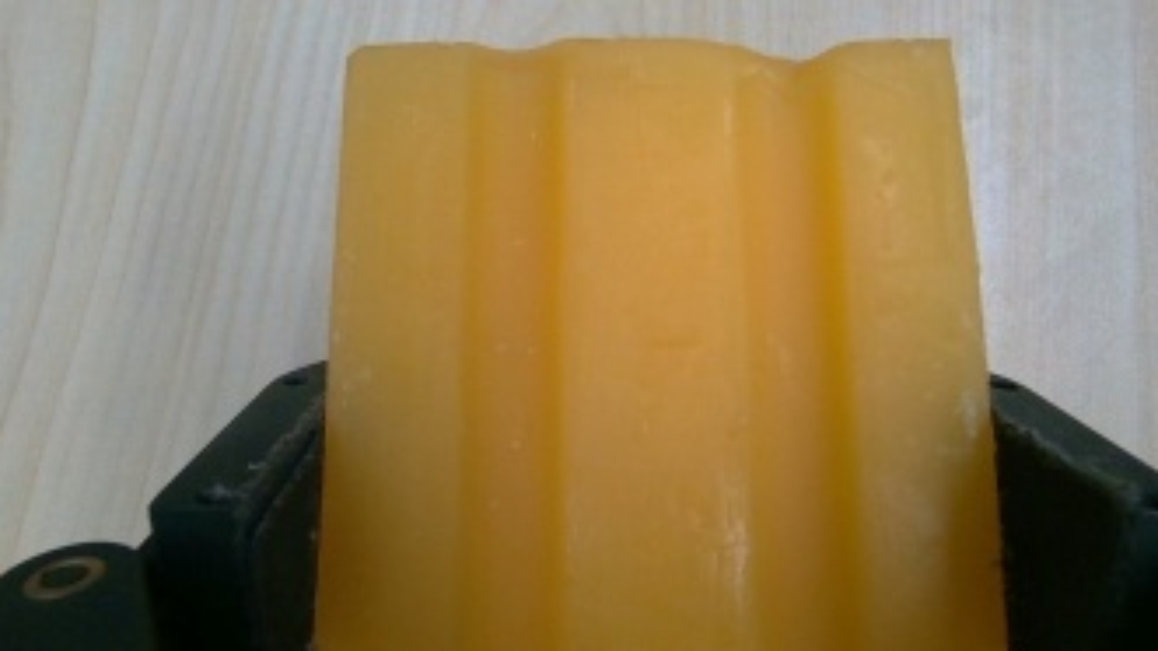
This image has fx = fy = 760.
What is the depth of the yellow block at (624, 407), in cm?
7.6
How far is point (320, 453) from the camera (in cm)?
7.8
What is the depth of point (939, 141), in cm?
7.9
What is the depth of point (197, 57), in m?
0.183
